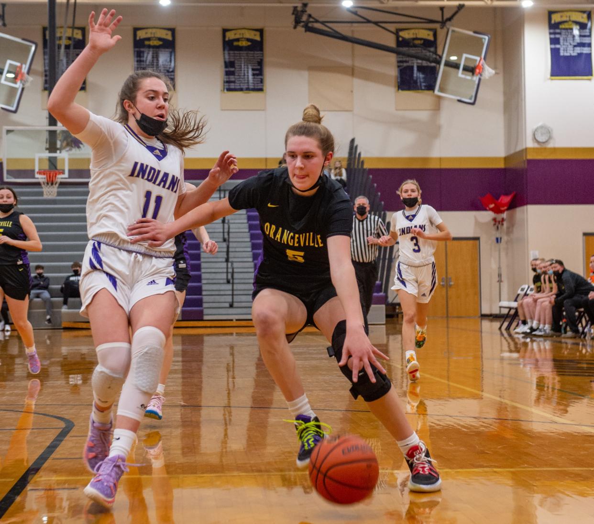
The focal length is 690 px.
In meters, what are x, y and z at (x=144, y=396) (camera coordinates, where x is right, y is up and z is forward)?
(-0.65, -0.57, 2.94)

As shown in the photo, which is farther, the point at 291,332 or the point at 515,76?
the point at 515,76

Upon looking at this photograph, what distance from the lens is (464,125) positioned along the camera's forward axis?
20.4 metres

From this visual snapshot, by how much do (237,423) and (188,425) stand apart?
322 mm

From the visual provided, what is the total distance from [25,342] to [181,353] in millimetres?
2344

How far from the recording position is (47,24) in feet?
65.7

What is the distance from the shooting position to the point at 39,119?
65.3 feet

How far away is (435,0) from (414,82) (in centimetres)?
275

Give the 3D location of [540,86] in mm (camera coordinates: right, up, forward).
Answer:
(6774, 4879, 19141)

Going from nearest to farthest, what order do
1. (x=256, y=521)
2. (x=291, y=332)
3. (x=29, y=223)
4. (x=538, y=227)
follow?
(x=256, y=521) → (x=291, y=332) → (x=29, y=223) → (x=538, y=227)

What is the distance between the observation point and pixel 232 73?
795 inches

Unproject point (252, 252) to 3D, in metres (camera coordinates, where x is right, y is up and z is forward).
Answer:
(-1.15, 0.25, 17.66)

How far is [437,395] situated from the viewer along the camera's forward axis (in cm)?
563

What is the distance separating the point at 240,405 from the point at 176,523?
8.74ft

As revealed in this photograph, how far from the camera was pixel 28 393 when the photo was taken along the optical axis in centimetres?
591

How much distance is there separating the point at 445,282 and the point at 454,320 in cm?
203

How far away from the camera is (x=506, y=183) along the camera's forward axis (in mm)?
20469

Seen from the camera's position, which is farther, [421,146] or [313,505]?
[421,146]

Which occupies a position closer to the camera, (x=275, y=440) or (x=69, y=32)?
(x=275, y=440)

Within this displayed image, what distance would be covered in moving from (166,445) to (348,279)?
1628mm

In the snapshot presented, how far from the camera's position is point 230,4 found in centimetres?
1802

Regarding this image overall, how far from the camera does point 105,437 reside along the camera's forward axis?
10.5ft

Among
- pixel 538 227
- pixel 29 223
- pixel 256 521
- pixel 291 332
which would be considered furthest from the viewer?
pixel 538 227
